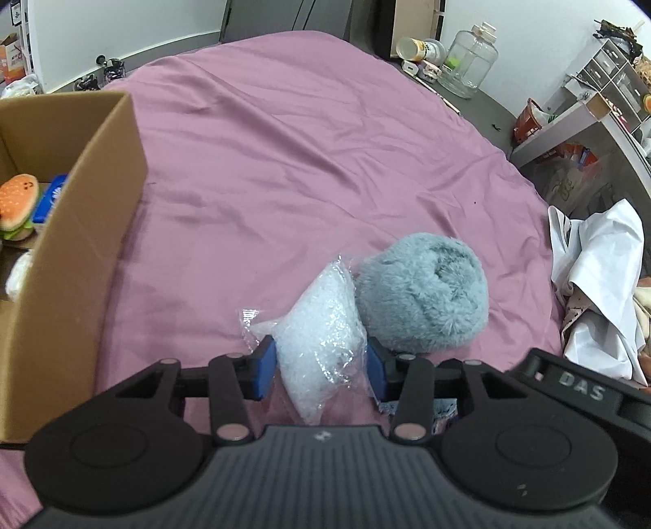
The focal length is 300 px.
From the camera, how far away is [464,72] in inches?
22.69

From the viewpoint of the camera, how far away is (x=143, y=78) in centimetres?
25.7

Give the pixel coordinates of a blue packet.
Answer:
[51, 200]

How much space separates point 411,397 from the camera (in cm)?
7.4

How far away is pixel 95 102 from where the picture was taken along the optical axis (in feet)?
0.42

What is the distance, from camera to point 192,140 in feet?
0.79

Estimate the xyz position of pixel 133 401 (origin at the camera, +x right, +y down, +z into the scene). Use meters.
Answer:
(-0.049, 0.034, 0.063)

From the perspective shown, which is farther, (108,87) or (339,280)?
(108,87)

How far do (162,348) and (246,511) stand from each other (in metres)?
0.15

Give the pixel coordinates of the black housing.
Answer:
(582, 390)

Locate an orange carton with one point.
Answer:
(14,61)

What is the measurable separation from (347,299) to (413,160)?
23.6cm

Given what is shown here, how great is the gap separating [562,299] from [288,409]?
370 mm

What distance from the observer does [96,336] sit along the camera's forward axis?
13.6cm

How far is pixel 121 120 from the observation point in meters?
0.13

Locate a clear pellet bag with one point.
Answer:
(321, 337)

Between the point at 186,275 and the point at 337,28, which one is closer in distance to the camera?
the point at 186,275

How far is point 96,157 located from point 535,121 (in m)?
0.78

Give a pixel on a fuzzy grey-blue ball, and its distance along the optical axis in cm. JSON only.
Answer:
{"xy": [423, 293], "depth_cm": 16.0}

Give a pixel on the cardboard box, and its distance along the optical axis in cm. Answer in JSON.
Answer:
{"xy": [81, 227], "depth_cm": 11.4}

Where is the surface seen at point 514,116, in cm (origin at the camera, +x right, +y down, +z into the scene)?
(58.9, -47.3, 69.8)

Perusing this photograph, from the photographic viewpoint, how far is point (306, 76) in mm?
339

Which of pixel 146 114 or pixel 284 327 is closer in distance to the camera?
pixel 284 327
